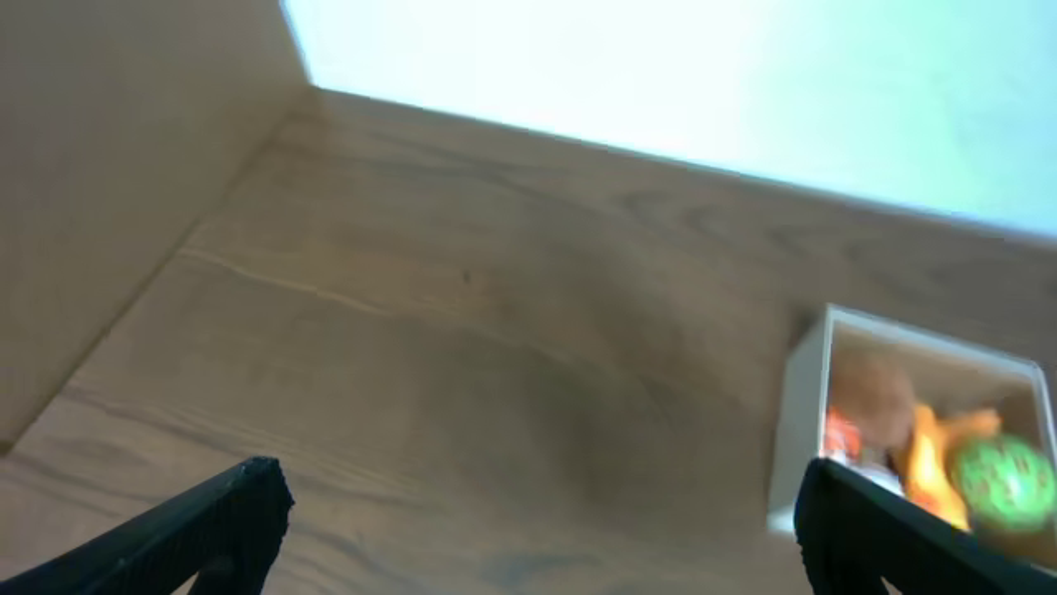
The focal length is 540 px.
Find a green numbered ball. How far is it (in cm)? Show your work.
Pixel: (1003, 480)
Opposite edges: (1003, 435), (1003, 529)
Size in the image = 529 − 435 = 94 px
Real size ≈ 7.4 cm
Distance = focal length × real size ÷ size in the image = 540 × 7.4 ÷ 94 = 42.5 cm
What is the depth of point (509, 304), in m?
0.62
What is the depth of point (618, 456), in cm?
53.0
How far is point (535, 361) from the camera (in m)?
0.59
